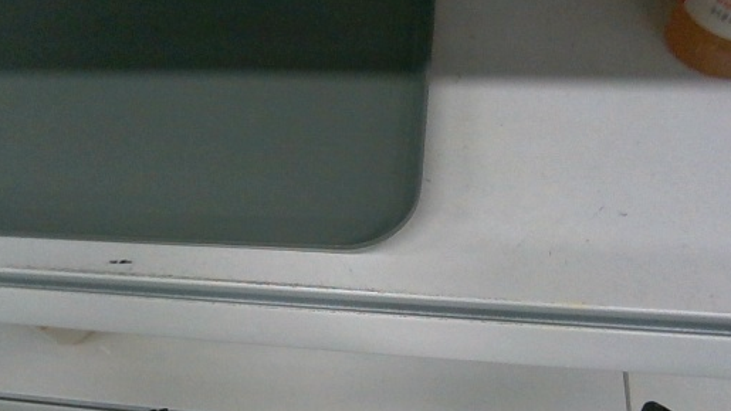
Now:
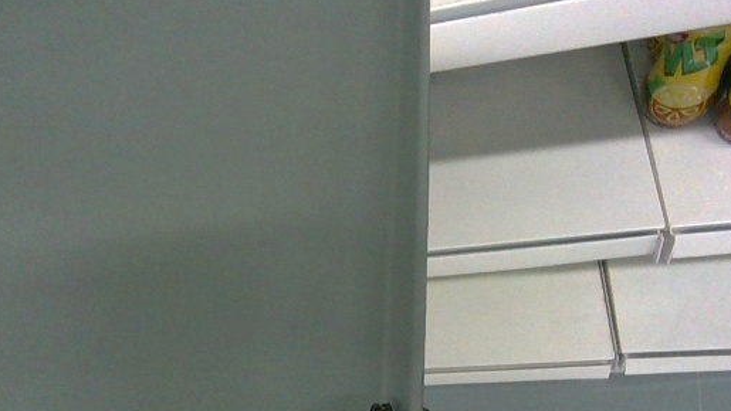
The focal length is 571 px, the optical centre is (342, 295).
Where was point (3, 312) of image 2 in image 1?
out of view
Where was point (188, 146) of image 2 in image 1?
out of view
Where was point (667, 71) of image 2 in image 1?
hidden
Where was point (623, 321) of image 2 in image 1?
out of view
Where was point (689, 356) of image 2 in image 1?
out of view
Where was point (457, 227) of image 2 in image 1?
[408, 399]
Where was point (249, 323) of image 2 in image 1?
out of view
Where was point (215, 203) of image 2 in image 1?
out of view
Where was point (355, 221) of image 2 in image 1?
out of view
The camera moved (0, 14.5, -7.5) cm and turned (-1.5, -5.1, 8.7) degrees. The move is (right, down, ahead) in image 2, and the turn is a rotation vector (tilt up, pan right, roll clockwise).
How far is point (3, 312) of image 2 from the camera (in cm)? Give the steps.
In image 1: out of view, so can't triangulate
Depth by eye ≈ 14.0 cm
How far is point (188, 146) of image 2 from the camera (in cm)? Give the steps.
In image 1: out of view, so can't triangulate
Depth by eye ≈ 14.4 cm
